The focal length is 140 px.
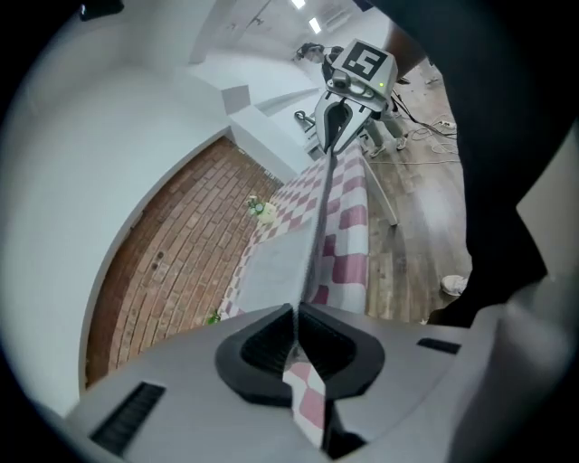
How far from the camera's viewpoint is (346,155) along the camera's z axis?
1.788 ft

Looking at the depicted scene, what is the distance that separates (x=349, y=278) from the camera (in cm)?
25.4

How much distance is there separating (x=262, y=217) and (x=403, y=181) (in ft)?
4.437

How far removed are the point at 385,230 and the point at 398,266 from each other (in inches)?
13.17

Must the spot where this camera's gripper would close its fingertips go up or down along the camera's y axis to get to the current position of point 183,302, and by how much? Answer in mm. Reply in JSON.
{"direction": "down", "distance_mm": 332}

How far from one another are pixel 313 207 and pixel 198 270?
0.743m

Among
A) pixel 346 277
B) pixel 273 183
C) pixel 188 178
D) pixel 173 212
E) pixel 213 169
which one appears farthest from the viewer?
pixel 273 183

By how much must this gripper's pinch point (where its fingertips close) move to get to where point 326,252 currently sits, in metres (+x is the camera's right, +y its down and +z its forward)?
(0.077, -0.007, 0.231)

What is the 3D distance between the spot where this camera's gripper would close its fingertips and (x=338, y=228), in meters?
0.277

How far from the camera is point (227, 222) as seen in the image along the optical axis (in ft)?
2.945

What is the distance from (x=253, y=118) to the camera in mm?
1010

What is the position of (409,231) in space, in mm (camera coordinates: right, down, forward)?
(867, -28, 837)

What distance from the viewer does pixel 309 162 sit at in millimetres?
1382

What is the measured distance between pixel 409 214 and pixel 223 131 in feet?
5.396

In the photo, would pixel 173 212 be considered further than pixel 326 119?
Yes

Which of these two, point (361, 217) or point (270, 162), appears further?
point (270, 162)

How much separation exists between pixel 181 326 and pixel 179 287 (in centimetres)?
23.3

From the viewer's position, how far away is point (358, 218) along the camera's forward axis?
316 mm

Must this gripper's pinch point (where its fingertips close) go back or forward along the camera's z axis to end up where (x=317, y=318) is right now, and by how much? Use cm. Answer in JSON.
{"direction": "back", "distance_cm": 2.9}

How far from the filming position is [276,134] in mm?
1148

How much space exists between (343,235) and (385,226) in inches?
37.49

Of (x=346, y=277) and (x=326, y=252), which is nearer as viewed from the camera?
(x=346, y=277)

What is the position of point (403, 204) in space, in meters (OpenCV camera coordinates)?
(0.950, -0.257, 0.967)

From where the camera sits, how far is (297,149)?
1294 mm

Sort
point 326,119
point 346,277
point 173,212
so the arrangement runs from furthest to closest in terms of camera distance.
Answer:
point 173,212 > point 346,277 > point 326,119

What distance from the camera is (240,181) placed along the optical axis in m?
1.032

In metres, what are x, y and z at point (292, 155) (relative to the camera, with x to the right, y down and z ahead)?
(-0.001, -0.767, 1.219)
